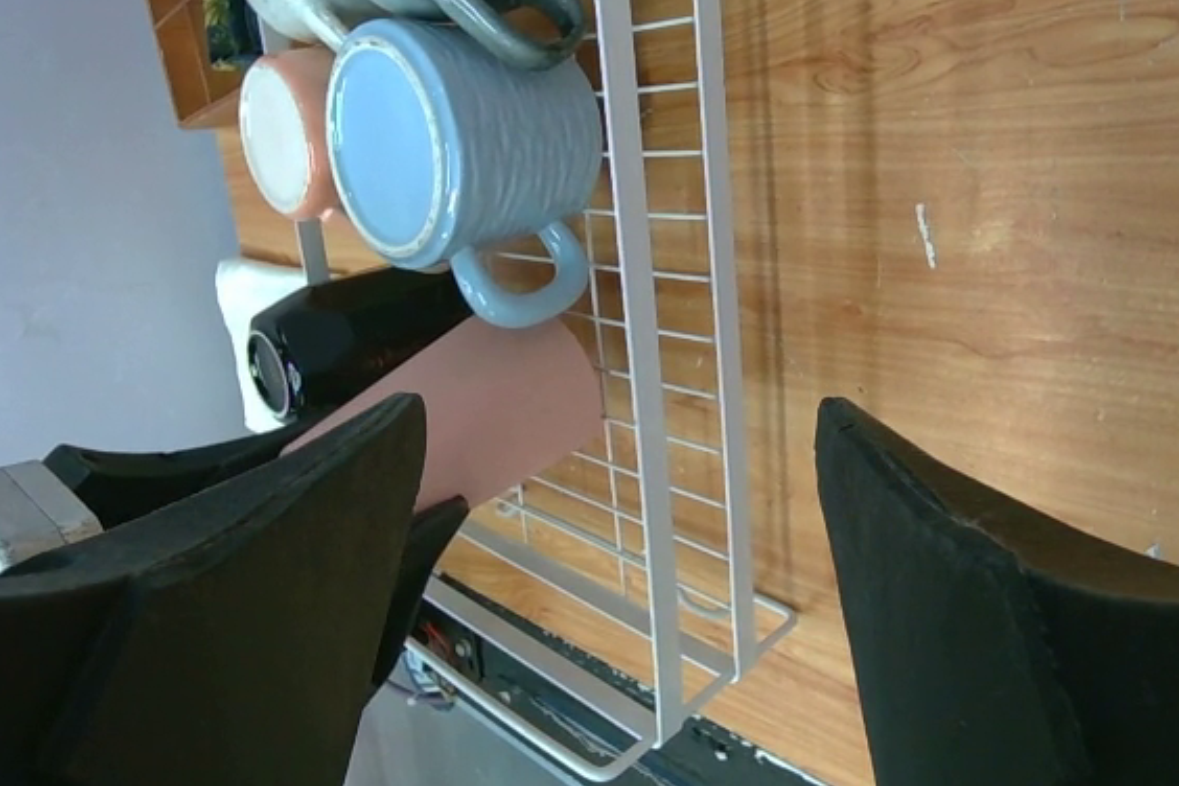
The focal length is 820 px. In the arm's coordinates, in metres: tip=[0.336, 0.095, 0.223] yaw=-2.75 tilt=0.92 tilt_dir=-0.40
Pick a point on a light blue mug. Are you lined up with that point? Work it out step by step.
Light blue mug: pixel (460, 151)
Going straight down, the gripper lands at: (1020, 256)
Offset right in the picture ≈ -0.163 m
Offset up in the picture ≈ 0.036 m
Picture right, in the arm's axes = (cos(yaw), sin(yaw)) = (cos(-2.75), sin(-2.75)) = (-0.924, -0.382)
Picture up, in the arm's axes = (-sin(yaw), cos(yaw)) = (0.382, -0.924)
Move = offset right × picture right + offset up × picture up = -0.163 × (-0.924, -0.382) + 0.036 × (0.382, -0.924) = (0.164, 0.029) m
Target = tip + move = (0.336, 0.095) + (0.164, 0.029) = (0.500, 0.124) m
Distance to move = √(0.164² + 0.029²) = 0.167 m
Lined up (within 0.02 m)? 0.167 ≥ 0.02, so no
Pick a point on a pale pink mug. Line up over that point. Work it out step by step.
Pale pink mug: pixel (285, 88)
Going straight down, the gripper lands at: (1020, 256)
Offset right in the picture ≈ -0.288 m
Offset up in the picture ≈ 0.058 m
Picture right, in the arm's axes = (cos(yaw), sin(yaw)) = (cos(-2.75), sin(-2.75)) = (-0.924, -0.382)
Picture up, in the arm's axes = (-sin(yaw), cos(yaw)) = (0.382, -0.924)
Move = offset right × picture right + offset up × picture up = -0.288 × (-0.924, -0.382) + 0.058 × (0.382, -0.924) = (0.288, 0.056) m
Target = tip + move = (0.336, 0.095) + (0.288, 0.056) = (0.624, 0.151) m
Distance to move = √(0.288² + 0.056²) = 0.293 m
Lined up before moving (within 0.02 m)? 0.293 ≥ 0.02, so no
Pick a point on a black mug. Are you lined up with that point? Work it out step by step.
Black mug: pixel (339, 333)
Going straight down, the gripper lands at: (1020, 256)
Offset right in the picture ≈ -0.269 m
Offset up in the picture ≈ -0.057 m
Picture right, in the arm's axes = (cos(yaw), sin(yaw)) = (cos(-2.75), sin(-2.75)) = (-0.924, -0.382)
Picture up, in the arm's axes = (-sin(yaw), cos(yaw)) = (0.382, -0.924)
Move = offset right × picture right + offset up × picture up = -0.269 × (-0.924, -0.382) + (-0.057) × (0.382, -0.924) = (0.227, 0.155) m
Target = tip + move = (0.336, 0.095) + (0.227, 0.155) = (0.563, 0.250) m
Distance to move = √(0.227² + 0.155²) = 0.275 m
Lined up (within 0.02 m)? 0.275 ≥ 0.02, so no
